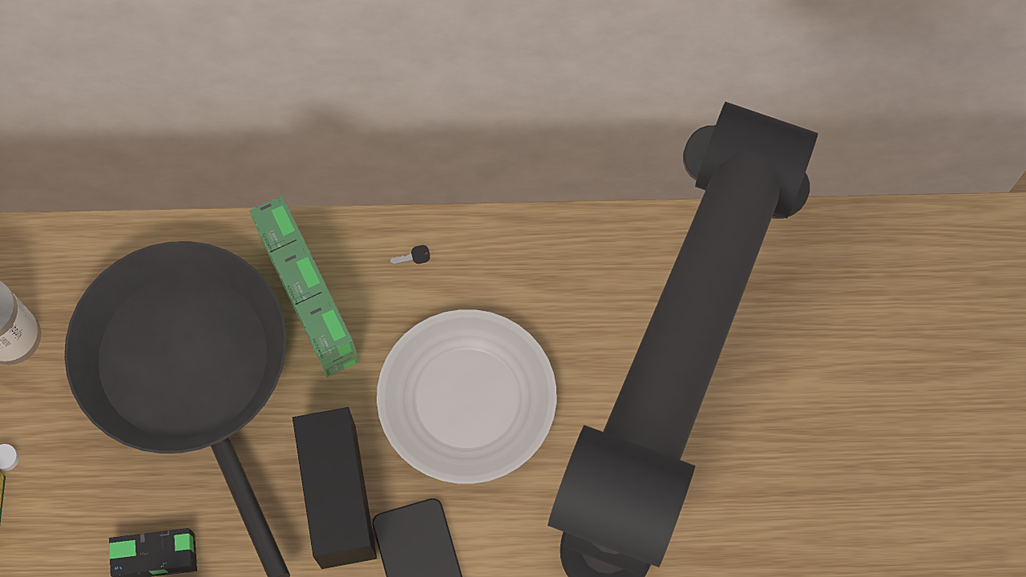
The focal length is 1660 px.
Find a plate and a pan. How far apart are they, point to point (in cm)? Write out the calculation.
Plate: pixel (466, 396), depth ≈ 181.6 cm
Pan: pixel (181, 360), depth ≈ 182.8 cm
Gap across the image ≈ 31.8 cm
Depth gap = 182.8 - 181.6 = 1.2 cm
Total distance = √(gap across the image² + depth gap²) = √(31.8² + 1.2²) = 31.8 cm
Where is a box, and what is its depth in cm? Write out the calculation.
Location: (153, 554)
Edge pixels: (109, 559), (195, 549)
Size in the image = √((195 - 109)² + (559 - 549)²) = 87 px
Actual size ≈ 8.9 cm
Depth = focal length × actual size / size in the image = 1660 × 8.9 / 87 = 169.8 cm
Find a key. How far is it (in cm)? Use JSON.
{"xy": [414, 256], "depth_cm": 186.8}
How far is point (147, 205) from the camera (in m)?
2.379
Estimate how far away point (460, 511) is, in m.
1.779
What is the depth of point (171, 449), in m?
1.759
